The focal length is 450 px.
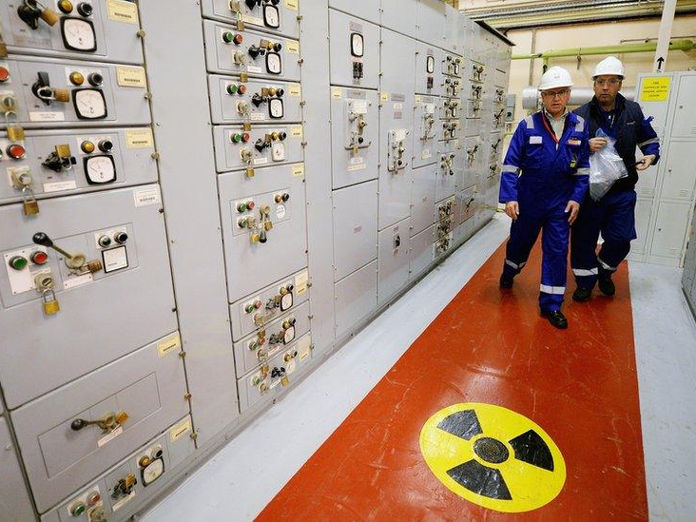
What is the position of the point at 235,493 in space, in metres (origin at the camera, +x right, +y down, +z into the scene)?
(-0.46, 0.96, 1.90)

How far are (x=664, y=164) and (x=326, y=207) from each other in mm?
3522

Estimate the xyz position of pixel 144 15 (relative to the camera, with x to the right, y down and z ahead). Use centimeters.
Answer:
(-66, -80, 152)

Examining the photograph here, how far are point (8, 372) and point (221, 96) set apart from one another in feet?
3.90

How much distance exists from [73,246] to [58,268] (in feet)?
0.25

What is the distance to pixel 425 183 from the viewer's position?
3864 mm

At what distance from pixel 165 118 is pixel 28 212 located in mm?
561

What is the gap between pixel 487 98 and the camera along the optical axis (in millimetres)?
5093

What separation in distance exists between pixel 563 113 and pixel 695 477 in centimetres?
231

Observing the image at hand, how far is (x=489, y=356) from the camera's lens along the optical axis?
9.44ft

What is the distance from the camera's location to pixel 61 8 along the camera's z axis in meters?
1.32

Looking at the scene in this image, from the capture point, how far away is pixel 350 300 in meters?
3.05

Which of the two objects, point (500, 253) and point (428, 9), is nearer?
point (428, 9)

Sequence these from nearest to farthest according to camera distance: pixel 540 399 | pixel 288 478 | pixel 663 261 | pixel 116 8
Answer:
pixel 116 8 < pixel 288 478 < pixel 540 399 < pixel 663 261

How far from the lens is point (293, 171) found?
91.3 inches

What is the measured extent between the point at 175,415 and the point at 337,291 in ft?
4.07

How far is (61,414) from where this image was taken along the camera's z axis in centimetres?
149

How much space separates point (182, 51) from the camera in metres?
1.67

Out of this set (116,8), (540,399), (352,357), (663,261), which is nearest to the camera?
(116,8)

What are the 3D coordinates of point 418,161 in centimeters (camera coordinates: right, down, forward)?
(58, -81, 364)

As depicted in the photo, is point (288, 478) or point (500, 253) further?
point (500, 253)

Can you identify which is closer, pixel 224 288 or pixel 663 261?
pixel 224 288

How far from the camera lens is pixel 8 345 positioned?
1331mm
